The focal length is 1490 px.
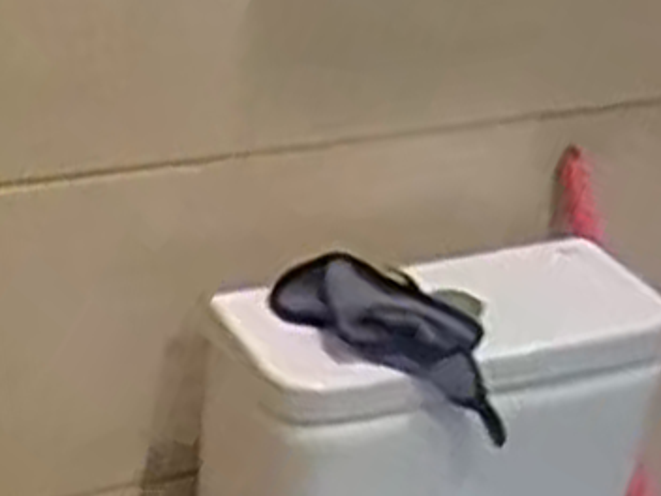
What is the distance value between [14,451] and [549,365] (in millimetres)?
468

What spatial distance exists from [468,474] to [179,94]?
45.7 centimetres

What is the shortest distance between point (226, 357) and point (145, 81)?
251 millimetres

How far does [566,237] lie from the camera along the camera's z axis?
4.405ft

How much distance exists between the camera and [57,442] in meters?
1.293

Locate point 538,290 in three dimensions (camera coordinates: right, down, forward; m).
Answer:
(0.180, 0.037, 1.310)

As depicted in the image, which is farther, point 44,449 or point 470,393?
point 44,449

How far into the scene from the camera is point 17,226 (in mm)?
1160

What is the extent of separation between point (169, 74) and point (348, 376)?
0.905 ft

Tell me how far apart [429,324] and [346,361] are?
7.2cm

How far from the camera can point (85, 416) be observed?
4.206 ft

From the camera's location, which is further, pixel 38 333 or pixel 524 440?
pixel 524 440

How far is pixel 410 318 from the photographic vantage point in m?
1.135

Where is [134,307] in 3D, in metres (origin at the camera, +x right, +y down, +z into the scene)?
(-0.163, 0.049, 1.232)

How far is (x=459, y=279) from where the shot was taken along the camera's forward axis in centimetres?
126.0

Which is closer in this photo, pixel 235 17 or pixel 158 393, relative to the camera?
pixel 235 17

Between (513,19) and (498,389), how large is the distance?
1.492 feet

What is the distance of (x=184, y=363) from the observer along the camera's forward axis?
4.180 feet

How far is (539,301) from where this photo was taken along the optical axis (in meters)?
1.305

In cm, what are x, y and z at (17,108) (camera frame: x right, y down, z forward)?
(-24.4, -11.0, 115.6)

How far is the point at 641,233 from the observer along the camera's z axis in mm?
1593
